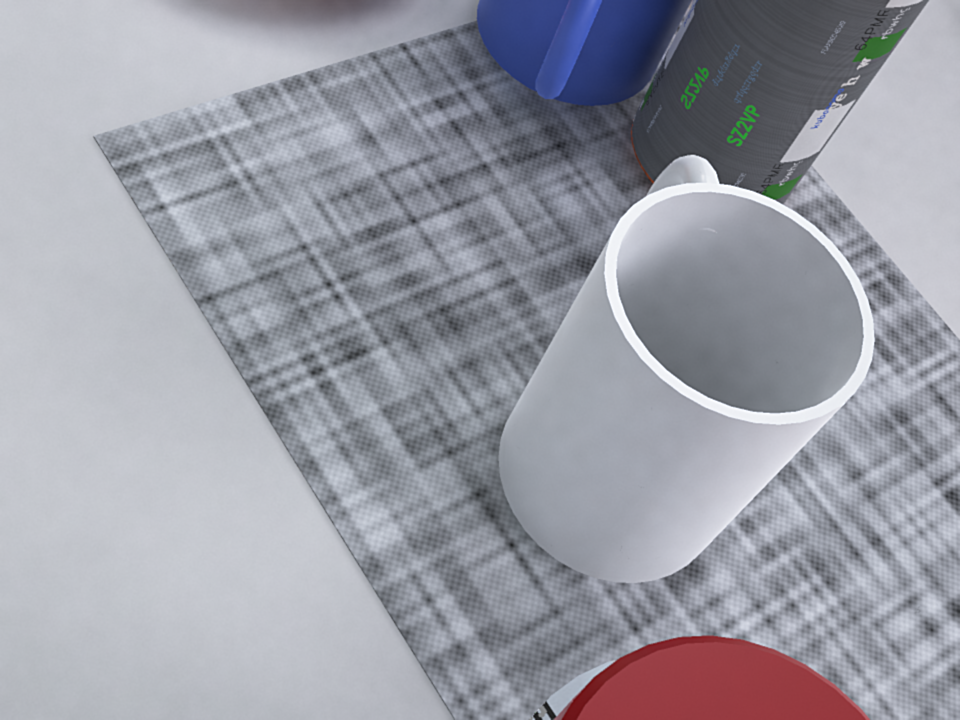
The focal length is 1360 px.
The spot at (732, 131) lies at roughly 18.2 inches from the camera.
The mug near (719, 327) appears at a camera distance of 16.3 inches.
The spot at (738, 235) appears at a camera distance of 15.1 inches.
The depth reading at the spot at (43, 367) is 15.9 inches.
